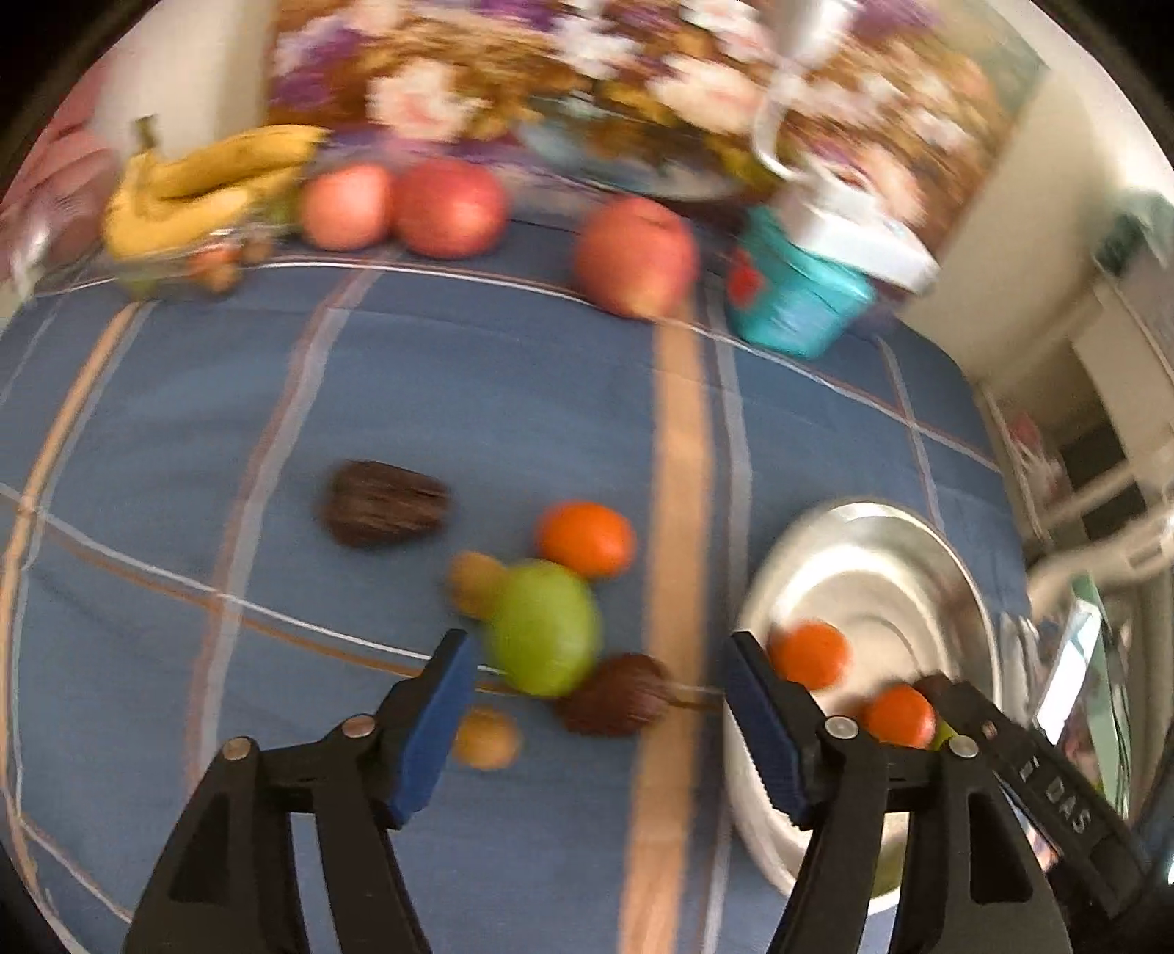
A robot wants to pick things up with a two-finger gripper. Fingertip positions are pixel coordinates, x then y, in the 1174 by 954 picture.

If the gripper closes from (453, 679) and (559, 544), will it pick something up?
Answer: Yes

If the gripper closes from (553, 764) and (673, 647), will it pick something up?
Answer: Yes

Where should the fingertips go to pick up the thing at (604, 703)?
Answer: [[511, 717], [604, 595]]

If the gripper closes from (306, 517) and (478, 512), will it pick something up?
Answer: Yes

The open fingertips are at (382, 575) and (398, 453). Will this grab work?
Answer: Yes

